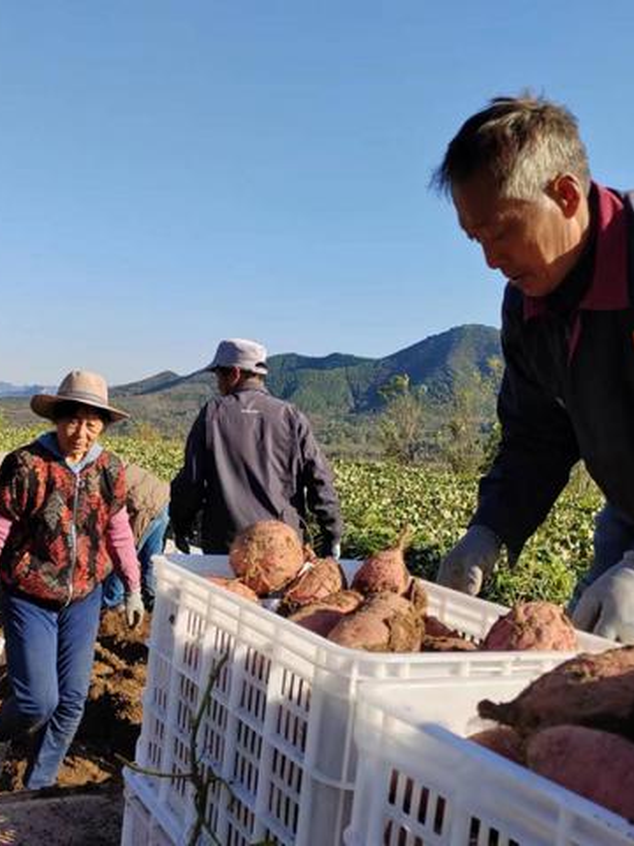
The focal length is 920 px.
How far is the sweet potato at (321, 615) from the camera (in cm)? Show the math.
Edges: (309, 630), (353, 590)
Actual span ≈ 12.2 cm
Apparent span = √((353 − 309)² + (630 − 590)²) = 59 px
Depth = focal length × actual span ÷ apparent span = 920 × 12.2 ÷ 59 = 190.2 cm
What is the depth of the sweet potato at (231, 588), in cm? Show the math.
Edges: (210, 577), (259, 599)
Actual span ≈ 12.6 cm
Apparent span = √((259 − 210)² + (599 − 577)²) = 54 px
Depth = focal length × actual span ÷ apparent span = 920 × 12.6 ÷ 54 = 214.7 cm
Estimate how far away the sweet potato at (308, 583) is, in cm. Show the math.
Edges: (278, 608), (345, 576)
Actual span ≈ 17.8 cm
Apparent span = √((345 − 278)² + (608 − 576)²) = 74 px
Depth = focal length × actual span ÷ apparent span = 920 × 17.8 ÷ 74 = 221.3 cm
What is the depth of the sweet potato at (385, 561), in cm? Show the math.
Edges: (402, 528), (402, 594)
Actual span ≈ 15.0 cm
Apparent span = 594 − 528 = 66 px
Depth = focal length × actual span ÷ apparent span = 920 × 15.0 ÷ 66 = 209.1 cm
